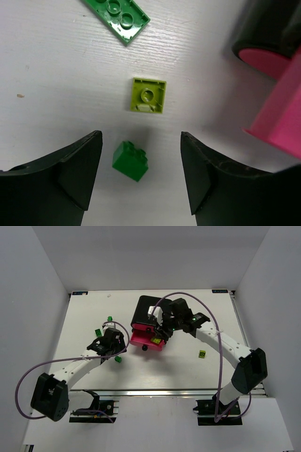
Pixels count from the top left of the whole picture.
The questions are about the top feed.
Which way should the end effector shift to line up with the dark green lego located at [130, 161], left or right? Left.
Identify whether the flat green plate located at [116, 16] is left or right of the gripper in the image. Left.
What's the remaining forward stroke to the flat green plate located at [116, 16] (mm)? 100 mm.
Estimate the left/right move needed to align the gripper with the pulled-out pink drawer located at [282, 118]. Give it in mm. Right by 86 mm.
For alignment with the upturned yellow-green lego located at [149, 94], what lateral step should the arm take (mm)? Right by 7 mm.
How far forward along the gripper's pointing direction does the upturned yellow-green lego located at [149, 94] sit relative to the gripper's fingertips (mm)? 50 mm.
